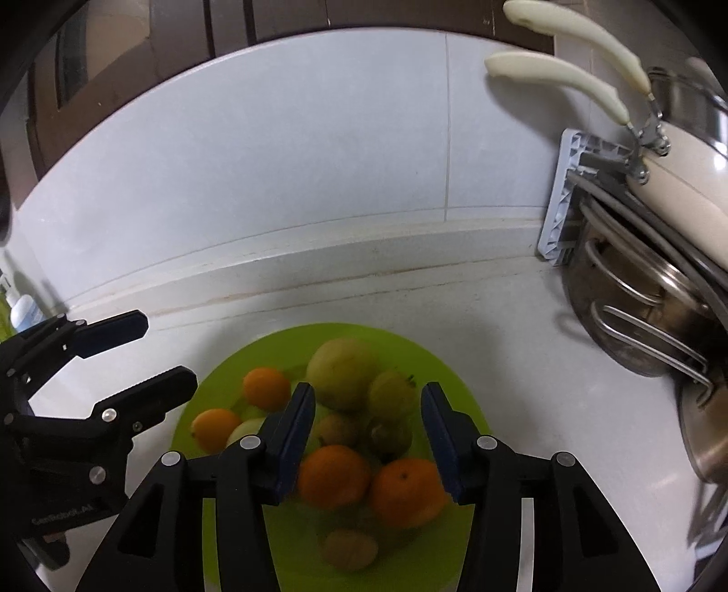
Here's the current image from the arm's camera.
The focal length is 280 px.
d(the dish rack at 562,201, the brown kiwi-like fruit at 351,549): 0.34 m
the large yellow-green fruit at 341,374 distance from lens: 0.16 m
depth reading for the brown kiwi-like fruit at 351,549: 0.11 m
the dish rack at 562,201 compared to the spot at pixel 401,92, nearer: the spot at pixel 401,92
